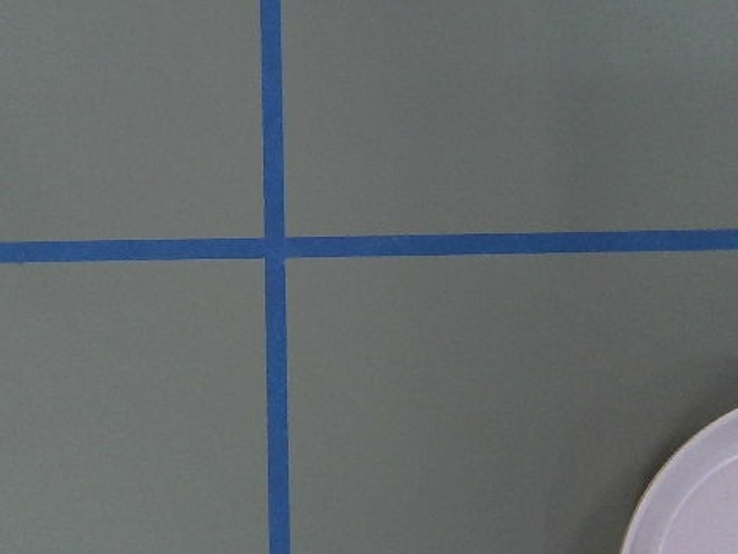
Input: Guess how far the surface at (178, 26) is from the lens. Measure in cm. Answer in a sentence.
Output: Seen from the camera, the surface at (178, 26) lies at a depth of 35.2 cm.
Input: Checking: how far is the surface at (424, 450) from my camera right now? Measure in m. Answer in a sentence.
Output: The camera sees the surface at (424, 450) at a depth of 0.354 m.
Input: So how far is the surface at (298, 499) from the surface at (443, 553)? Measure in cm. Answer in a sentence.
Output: The segment joining the surface at (298, 499) and the surface at (443, 553) has a length of 7.5 cm.
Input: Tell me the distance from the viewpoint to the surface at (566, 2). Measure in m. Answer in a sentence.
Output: The z-distance from the camera to the surface at (566, 2) is 0.366 m.
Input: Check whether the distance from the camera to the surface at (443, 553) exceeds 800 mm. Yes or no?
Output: no
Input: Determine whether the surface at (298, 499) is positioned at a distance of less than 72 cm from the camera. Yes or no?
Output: yes
